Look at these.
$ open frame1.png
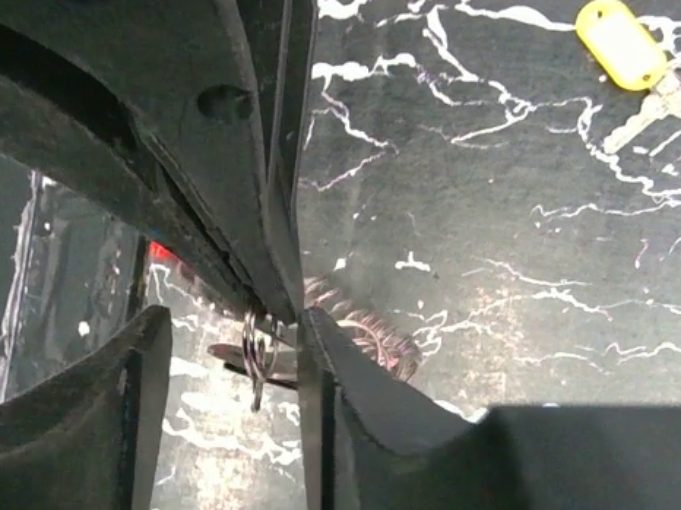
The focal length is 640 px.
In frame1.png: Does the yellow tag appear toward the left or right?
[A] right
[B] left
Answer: [A] right
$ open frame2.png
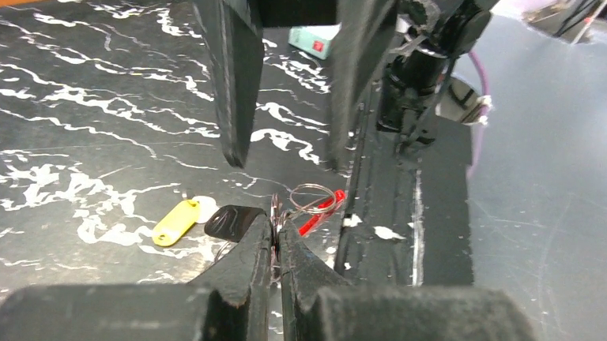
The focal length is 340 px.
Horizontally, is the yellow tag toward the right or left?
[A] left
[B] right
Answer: [A] left
